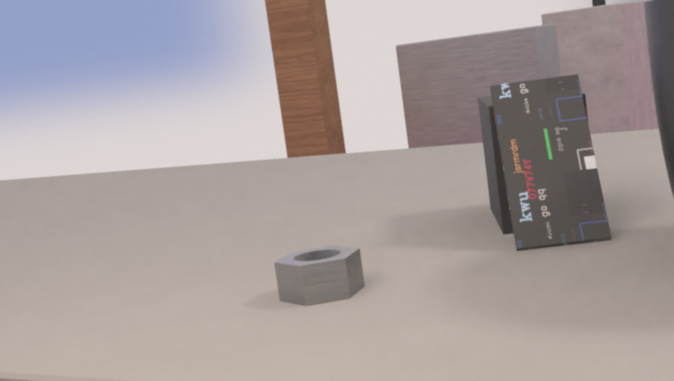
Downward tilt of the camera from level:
8 degrees
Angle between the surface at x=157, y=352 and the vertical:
90 degrees
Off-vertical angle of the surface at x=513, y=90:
32 degrees
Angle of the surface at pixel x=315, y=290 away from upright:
0 degrees
